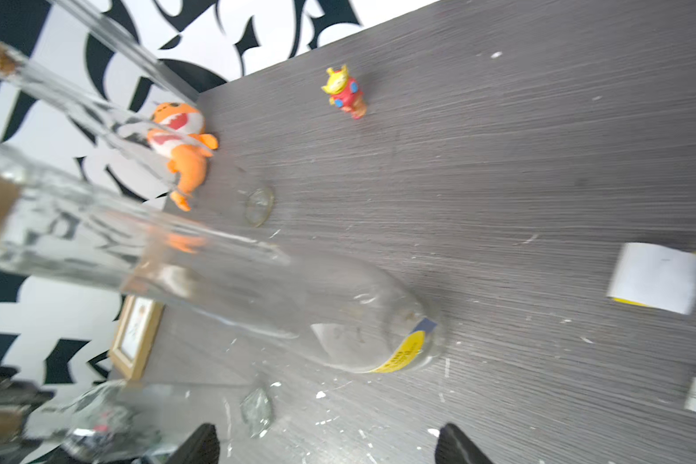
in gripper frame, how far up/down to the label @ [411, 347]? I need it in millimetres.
52 millimetres down

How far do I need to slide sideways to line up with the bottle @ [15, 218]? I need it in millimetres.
73 millimetres left

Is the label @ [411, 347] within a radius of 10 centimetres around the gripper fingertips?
no

